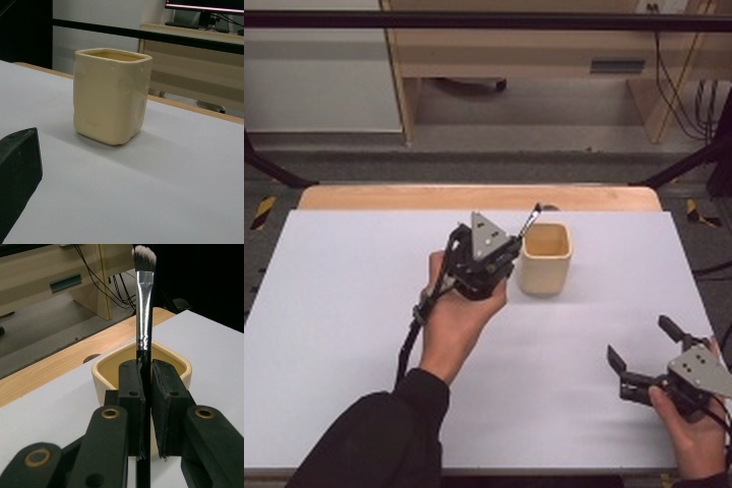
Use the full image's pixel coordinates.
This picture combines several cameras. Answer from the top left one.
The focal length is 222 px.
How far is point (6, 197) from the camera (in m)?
0.066
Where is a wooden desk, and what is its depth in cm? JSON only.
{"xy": [236, 66], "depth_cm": 129.0}
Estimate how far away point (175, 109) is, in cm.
43.5
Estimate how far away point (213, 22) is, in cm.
181.0
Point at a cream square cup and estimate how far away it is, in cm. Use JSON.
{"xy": [111, 102], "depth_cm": 25.5}
